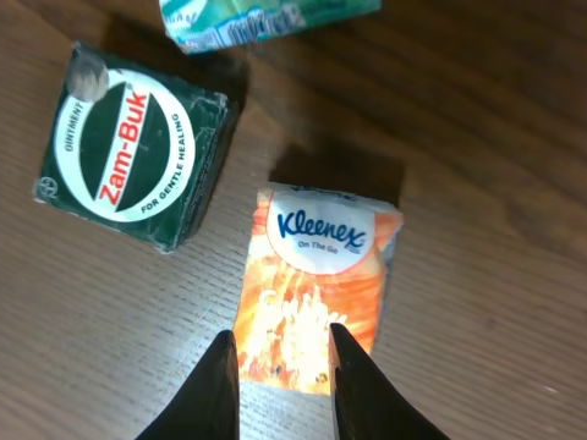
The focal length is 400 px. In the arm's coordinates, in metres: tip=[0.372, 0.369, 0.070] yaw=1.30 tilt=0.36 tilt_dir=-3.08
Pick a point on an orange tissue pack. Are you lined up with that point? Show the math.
Orange tissue pack: at (323, 231)
Spot straight below the gripper: (288, 307)
Offset right in the image: about 0.011 m
Offset up in the image: about 0.027 m
Image right, in the arm's axes = (cos(yaw), sin(yaw)) = (cos(1.30), sin(1.30)) = (0.267, 0.964)
Image up, in the arm's axes = (-sin(yaw), cos(yaw)) = (-0.964, 0.267)
Move = offset right * image right + offset up * image up = 0.011 * (0.267, 0.964) + 0.027 * (-0.964, 0.267) = (-0.023, 0.018) m
Target = tip + move = (0.372, 0.369) + (-0.023, 0.018) = (0.349, 0.387) m
Distance to move = sqrt((-0.023)^2 + 0.018^2) = 0.029 m
Lined up (within 0.02 m)? 0.029 >= 0.02, so no
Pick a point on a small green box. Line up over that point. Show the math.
Small green box: at (142, 132)
Spot straight below the gripper: (288, 307)
Offset right in the image: about -0.055 m
Offset up in the image: about 0.061 m
Image right, in the arm's axes = (cos(yaw), sin(yaw)) = (cos(1.30), sin(1.30)) = (0.267, 0.964)
Image up, in the arm's axes = (-sin(yaw), cos(yaw)) = (-0.964, 0.267)
Move = offset right * image right + offset up * image up = -0.055 * (0.267, 0.964) + 0.061 * (-0.964, 0.267) = (-0.073, -0.037) m
Target = tip + move = (0.372, 0.369) + (-0.073, -0.037) = (0.299, 0.332) m
Distance to move = sqrt((-0.073)^2 + (-0.037)^2) = 0.082 m
Lined up to begin with (within 0.02 m)? 0.082 >= 0.02, so no
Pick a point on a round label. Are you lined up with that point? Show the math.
Round label: at (98, 190)
Spot straight below the gripper: (288, 307)
Offset right in the image: about -0.073 m
Offset up in the image: about 0.040 m
Image right, in the arm's axes = (cos(yaw), sin(yaw)) = (cos(1.30), sin(1.30)) = (0.267, 0.964)
Image up, in the arm's axes = (-sin(yaw), cos(yaw)) = (-0.964, 0.267)
Move = offset right * image right + offset up * image up = -0.073 * (0.267, 0.964) + 0.040 * (-0.964, 0.267) = (-0.058, -0.060) m
Target = tip + move = (0.372, 0.369) + (-0.058, -0.060) = (0.314, 0.309) m
Distance to move = sqrt((-0.058)^2 + (-0.060)^2) = 0.083 m
Lined up (within 0.02 m)? 0.083 >= 0.02, so no
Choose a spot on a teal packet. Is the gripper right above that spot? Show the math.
Teal packet: at (209, 25)
Spot straight below the gripper: (288, 307)
Offset right in the image: about -0.027 m
Offset up in the image: about 0.094 m
Image right, in the arm's axes = (cos(yaw), sin(yaw)) = (cos(1.30), sin(1.30)) = (0.267, 0.964)
Image up, in the arm's axes = (-sin(yaw), cos(yaw)) = (-0.964, 0.267)
Move = offset right * image right + offset up * image up = -0.027 * (0.267, 0.964) + 0.094 * (-0.964, 0.267) = (-0.098, -0.001) m
Target = tip + move = (0.372, 0.369) + (-0.098, -0.001) = (0.274, 0.368) m
Distance to move = sqrt((-0.098)^2 + (-0.001)^2) = 0.098 m
Lined up (within 0.02 m)? 0.098 >= 0.02, so no
